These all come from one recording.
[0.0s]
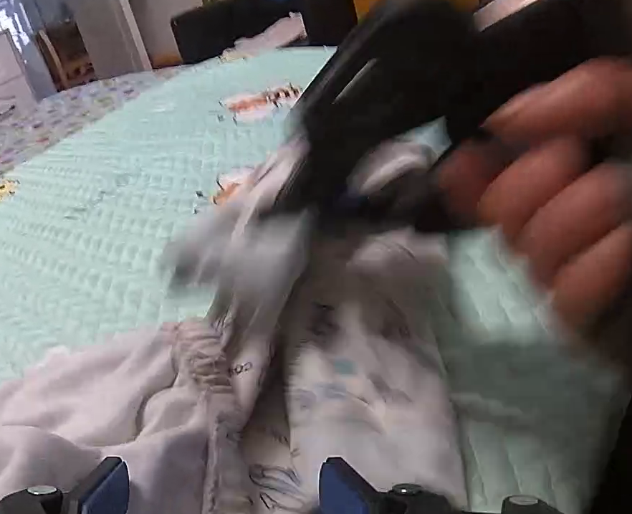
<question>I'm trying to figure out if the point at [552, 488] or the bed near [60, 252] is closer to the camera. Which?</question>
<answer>point at [552, 488]</answer>
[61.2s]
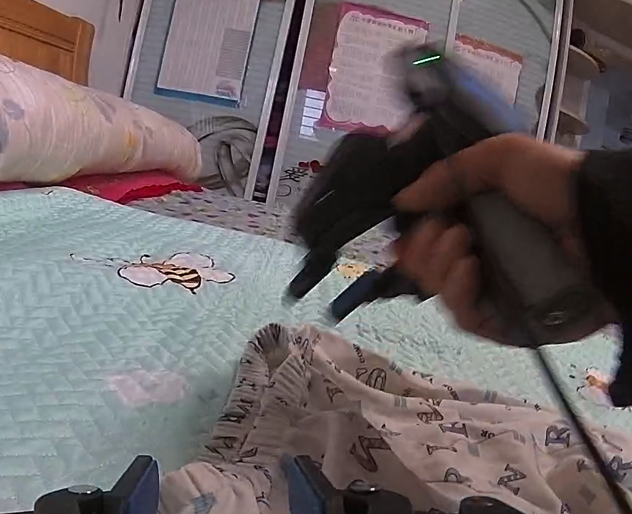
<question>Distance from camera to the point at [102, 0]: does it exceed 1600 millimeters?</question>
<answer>Yes</answer>
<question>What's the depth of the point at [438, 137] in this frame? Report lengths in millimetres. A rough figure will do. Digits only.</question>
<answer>261</answer>
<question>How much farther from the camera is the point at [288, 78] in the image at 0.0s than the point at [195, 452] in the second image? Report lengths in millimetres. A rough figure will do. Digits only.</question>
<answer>585</answer>
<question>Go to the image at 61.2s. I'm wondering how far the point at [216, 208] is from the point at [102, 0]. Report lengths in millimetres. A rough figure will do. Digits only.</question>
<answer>1346</answer>
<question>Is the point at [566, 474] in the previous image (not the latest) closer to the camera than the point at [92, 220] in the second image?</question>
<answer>Yes</answer>
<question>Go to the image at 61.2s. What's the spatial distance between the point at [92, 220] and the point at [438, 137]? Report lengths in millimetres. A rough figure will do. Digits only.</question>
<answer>637</answer>
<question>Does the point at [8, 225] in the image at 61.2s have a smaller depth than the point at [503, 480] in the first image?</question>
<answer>No</answer>
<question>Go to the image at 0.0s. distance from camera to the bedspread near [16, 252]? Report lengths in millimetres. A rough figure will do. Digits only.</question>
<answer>504</answer>
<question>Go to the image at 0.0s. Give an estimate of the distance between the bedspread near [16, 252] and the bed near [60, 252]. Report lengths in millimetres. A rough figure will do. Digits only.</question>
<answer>79</answer>
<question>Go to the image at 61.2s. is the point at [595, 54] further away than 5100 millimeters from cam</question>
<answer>No</answer>
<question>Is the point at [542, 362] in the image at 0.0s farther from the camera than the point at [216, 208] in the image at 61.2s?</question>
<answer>No</answer>
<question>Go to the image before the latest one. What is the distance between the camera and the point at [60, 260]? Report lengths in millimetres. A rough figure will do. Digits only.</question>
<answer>457</answer>
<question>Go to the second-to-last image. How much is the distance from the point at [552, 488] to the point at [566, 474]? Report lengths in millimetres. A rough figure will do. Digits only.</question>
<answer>10</answer>
